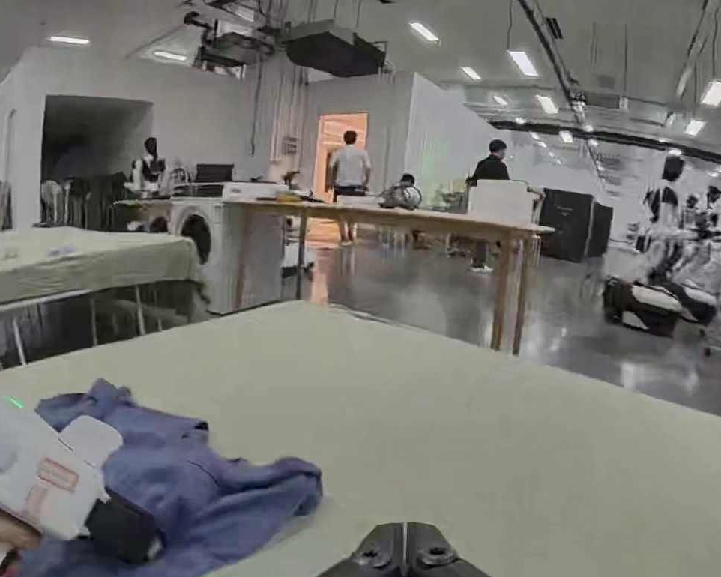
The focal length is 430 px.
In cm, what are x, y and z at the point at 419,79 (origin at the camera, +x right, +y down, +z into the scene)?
(90.5, -356.3, 664.4)

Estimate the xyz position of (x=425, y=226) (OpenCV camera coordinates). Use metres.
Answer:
(0.280, -0.275, 1.844)

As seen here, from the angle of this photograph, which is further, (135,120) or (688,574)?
(135,120)

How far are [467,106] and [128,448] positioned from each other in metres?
8.601

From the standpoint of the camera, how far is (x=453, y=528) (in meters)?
0.390

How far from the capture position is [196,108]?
6.768 metres

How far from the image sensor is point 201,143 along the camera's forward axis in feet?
23.000

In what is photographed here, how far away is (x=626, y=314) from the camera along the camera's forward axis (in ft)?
10.135

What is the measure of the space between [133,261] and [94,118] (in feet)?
20.236

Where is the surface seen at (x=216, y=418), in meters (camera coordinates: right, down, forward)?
(-0.218, 0.187, 0.593)

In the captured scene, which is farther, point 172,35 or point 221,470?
point 172,35

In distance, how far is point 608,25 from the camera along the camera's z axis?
19.273 feet

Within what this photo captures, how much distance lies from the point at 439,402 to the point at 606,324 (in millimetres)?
3227

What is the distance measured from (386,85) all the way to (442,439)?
7316 mm

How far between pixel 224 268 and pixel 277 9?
643.1 centimetres

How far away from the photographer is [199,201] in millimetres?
2588

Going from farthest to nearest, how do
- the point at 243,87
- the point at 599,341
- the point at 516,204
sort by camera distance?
the point at 243,87, the point at 599,341, the point at 516,204

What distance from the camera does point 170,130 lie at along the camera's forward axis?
6.490 meters

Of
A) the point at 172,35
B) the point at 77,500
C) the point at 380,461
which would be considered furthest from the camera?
the point at 172,35

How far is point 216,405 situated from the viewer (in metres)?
0.634

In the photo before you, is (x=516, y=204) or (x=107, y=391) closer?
(x=107, y=391)

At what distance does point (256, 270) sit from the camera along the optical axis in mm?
2820

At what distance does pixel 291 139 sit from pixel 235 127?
1.097m
